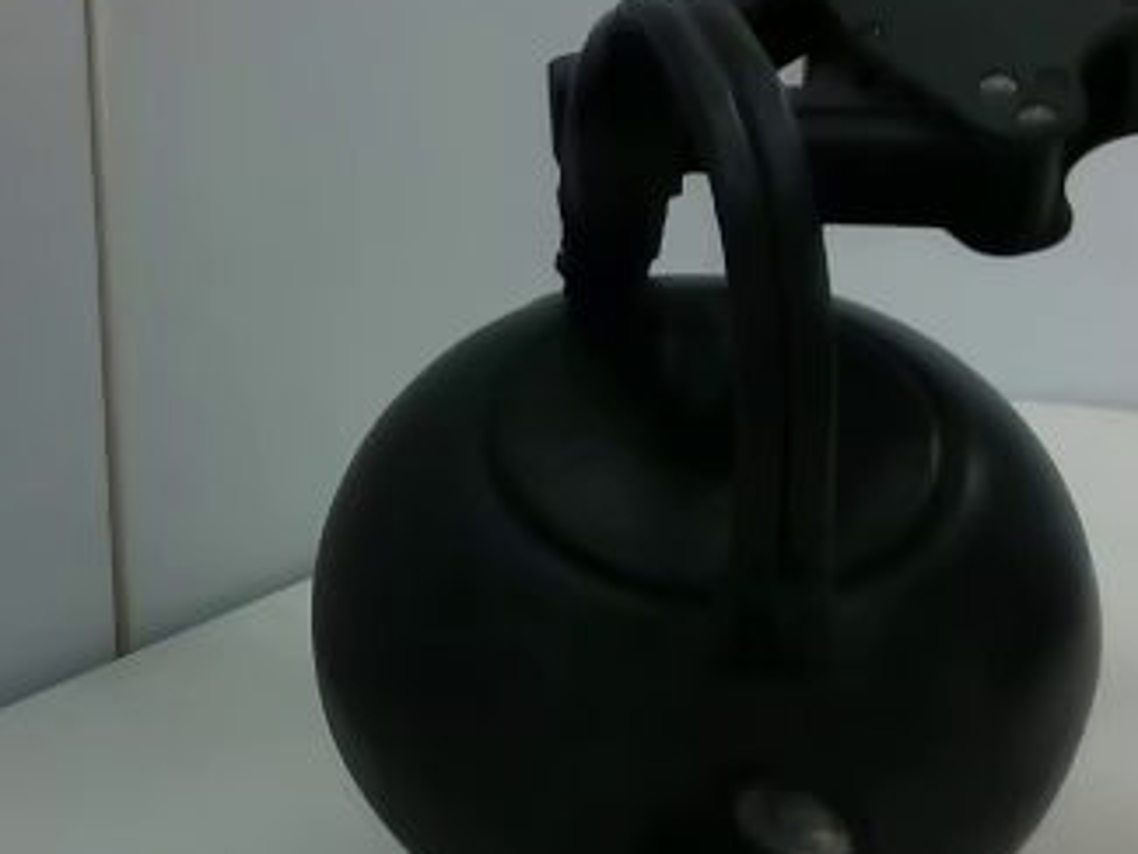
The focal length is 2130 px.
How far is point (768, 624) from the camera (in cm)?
29.3
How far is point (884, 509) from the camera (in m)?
0.305
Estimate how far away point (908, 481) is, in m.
0.308
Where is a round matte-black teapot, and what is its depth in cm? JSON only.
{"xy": [705, 603], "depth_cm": 29.8}
